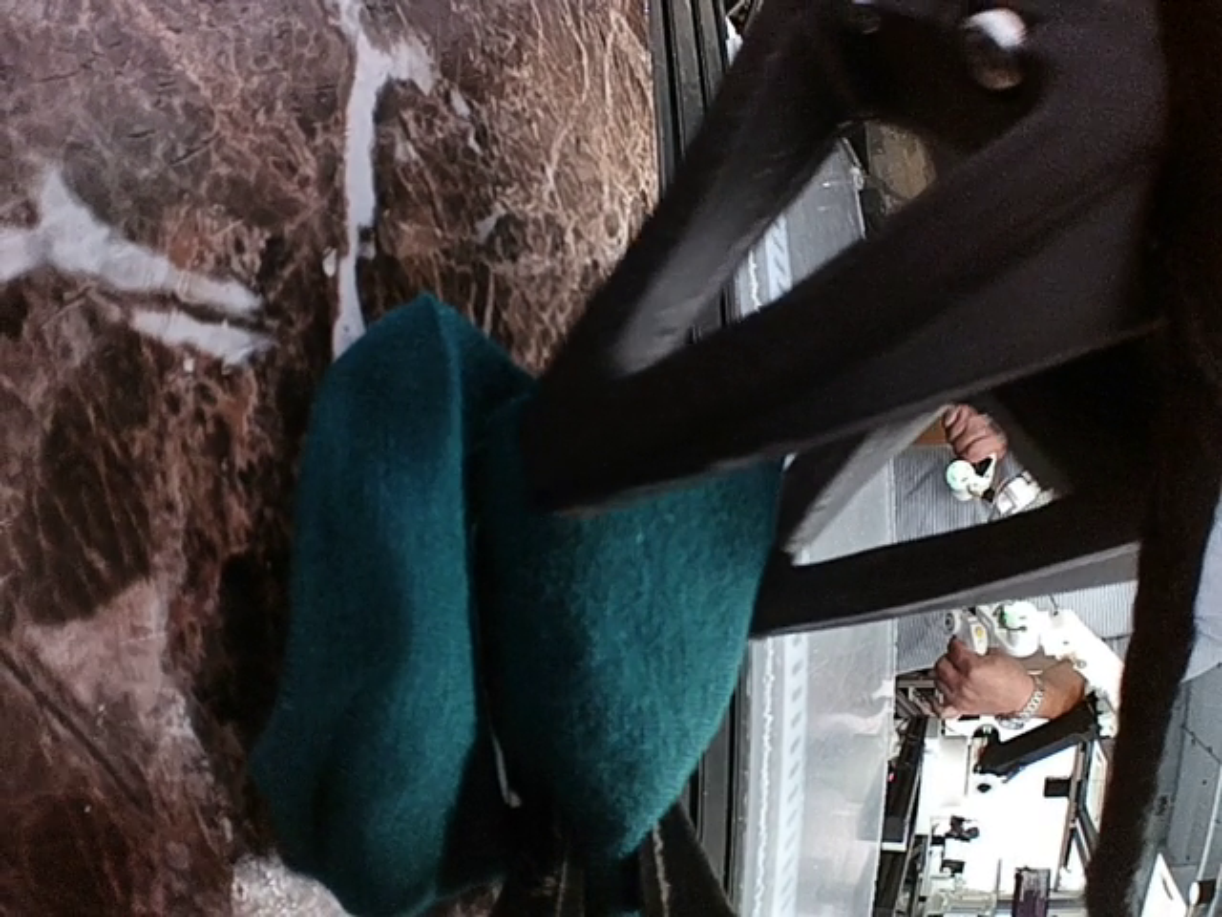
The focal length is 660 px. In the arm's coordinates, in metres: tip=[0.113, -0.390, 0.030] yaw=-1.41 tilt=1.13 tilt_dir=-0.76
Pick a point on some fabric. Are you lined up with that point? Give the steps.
Fabric: pixel (611, 870)
Going straight down, the gripper lands at: (518, 784)
Offset right in the picture ≈ -0.018 m (measured parallel to the ground, though from here the point appears right of the landing spot)
Offset up in the picture ≈ -0.001 m
Picture right, in the arm's axes = (cos(yaw), sin(yaw)) = (cos(-1.41), sin(-1.41)) = (0.160, -0.987)
Picture up, in the arm's axes = (-sin(yaw), cos(yaw)) = (0.987, 0.160)
Move = offset right × picture right + offset up × picture up = -0.018 × (0.160, -0.987) + (-0.001) × (0.987, 0.160) = (-0.004, 0.018) m
New position = tip + move = (0.113, -0.390) + (-0.004, 0.018) = (0.109, -0.372) m
Length of the move = √((-0.004)² + 0.018²) = 0.018 m
Lined up (within 0.02 m)? 0.018 < 0.02, so yes
